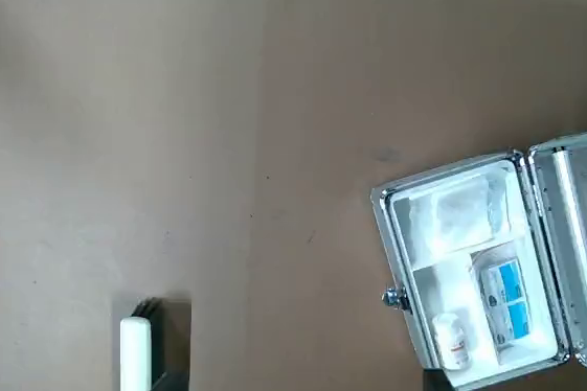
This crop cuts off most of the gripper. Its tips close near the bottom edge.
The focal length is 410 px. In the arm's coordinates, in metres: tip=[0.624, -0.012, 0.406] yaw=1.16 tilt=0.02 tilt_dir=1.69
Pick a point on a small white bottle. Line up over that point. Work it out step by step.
Small white bottle: pixel (449, 334)
Spot straight below the gripper: (320, 240)
Gap right in the image ~ 0.149 m
Gap up in the image ~ -0.096 m
Image right, in the arm's axes = (cos(yaw), sin(yaw)) = (cos(1.16), sin(1.16)) = (0.399, 0.917)
Image up, in the arm's axes = (-sin(yaw), cos(yaw)) = (-0.917, 0.399)
Move = gap right * image right + gap up * image up = 0.149 * (0.399, 0.917) + (-0.096) * (-0.917, 0.399) = (0.147, 0.098) m
New position = tip + move = (0.624, -0.012) + (0.147, 0.098) = (0.771, 0.086) m
Length of the move = sqrt(0.147**2 + 0.098**2) = 0.177 m
Lined up before moving (within 0.02 m)? 0.177 >= 0.02, so no
